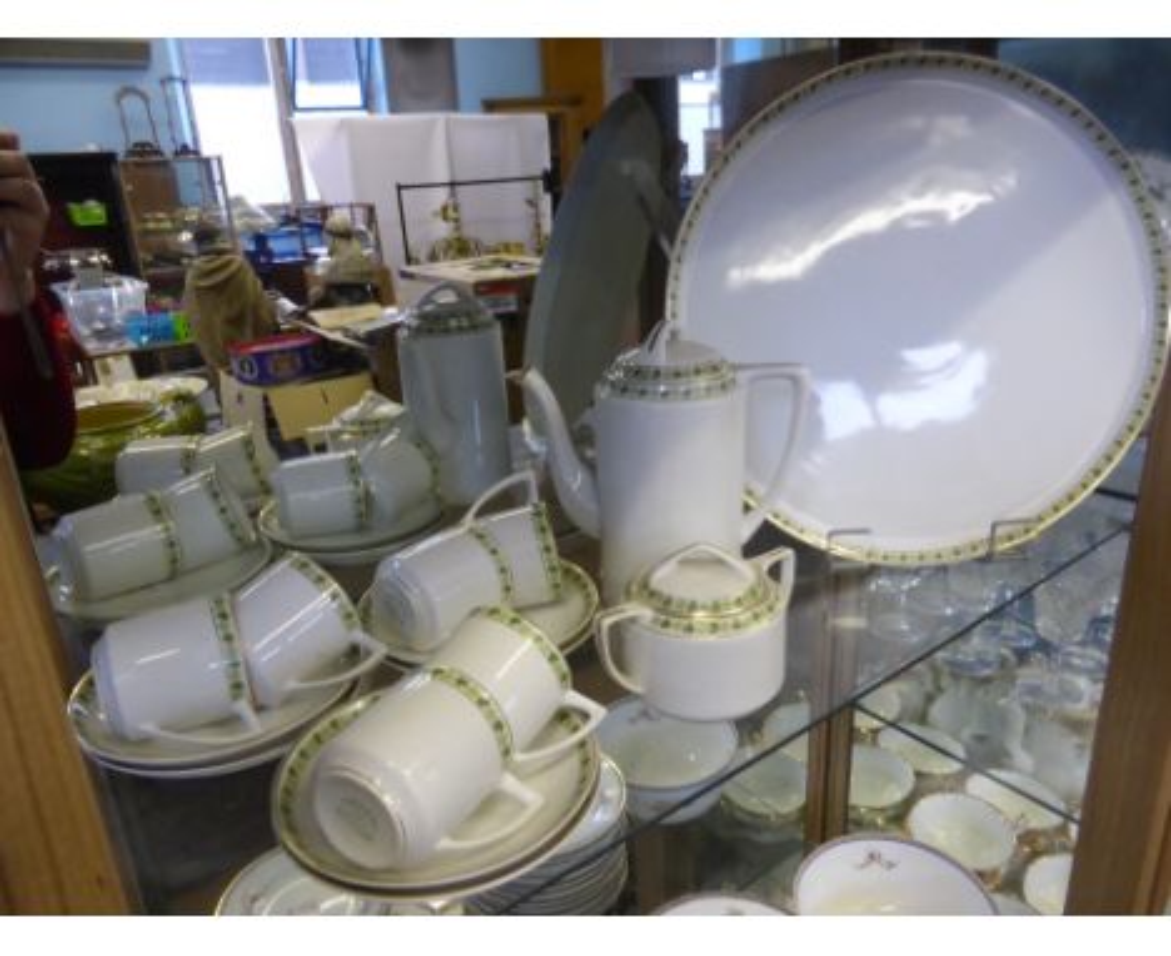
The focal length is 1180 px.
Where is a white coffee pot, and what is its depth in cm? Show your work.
Location: (661, 451)
Endpoints: (579, 526), (801, 366)
Size in pixels = √((801 − 579)² + (526 − 366)²) = 274 px
Real size ≈ 14.9 cm
Distance = focal length × real size ÷ size in pixels = 1180 × 14.9 ÷ 274 = 64.2 cm
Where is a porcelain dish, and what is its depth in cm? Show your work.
Location: (444, 867)
Endpoints: (273, 824), (581, 819)
Size in pixels = √((581 − 273)² + (824 − 819)²) = 308 px
Real size ≈ 13.4 cm
Distance = focal length × real size ÷ size in pixels = 1180 × 13.4 ÷ 308 = 51.3 cm
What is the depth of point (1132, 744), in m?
0.56
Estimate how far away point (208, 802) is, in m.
0.59
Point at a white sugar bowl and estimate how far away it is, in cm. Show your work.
Location: (701, 634)
Endpoints: (609, 671), (791, 591)
Size in pixels = √((791 − 609)² + (671 − 591)²) = 199 px
Real size ≈ 10.2 cm
Distance = focal length × real size ÷ size in pixels = 1180 × 10.2 ÷ 199 = 60.5 cm
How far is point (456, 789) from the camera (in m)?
0.50
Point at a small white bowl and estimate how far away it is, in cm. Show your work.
Location: (887, 882)
Endpoints: (796, 874), (987, 892)
Size in pixels = √((987 − 796)² + (892 − 874)²) = 192 px
Real size ≈ 12.0 cm
Distance = focal length × real size ÷ size in pixels = 1180 × 12.0 ÷ 192 = 73.8 cm
